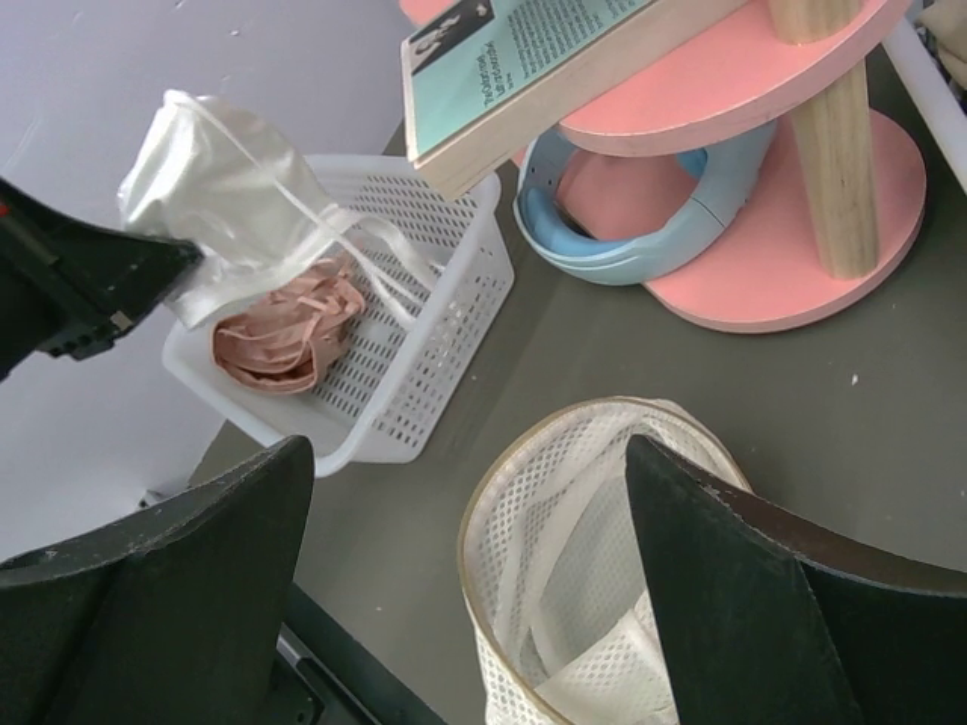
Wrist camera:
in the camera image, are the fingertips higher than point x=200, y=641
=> yes
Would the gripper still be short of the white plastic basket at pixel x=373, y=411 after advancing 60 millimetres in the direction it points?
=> yes
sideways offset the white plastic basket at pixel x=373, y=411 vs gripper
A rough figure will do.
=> left by 69 millimetres
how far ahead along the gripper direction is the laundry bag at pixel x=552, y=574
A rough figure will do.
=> ~58 millimetres
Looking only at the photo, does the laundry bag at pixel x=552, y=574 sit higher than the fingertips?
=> no
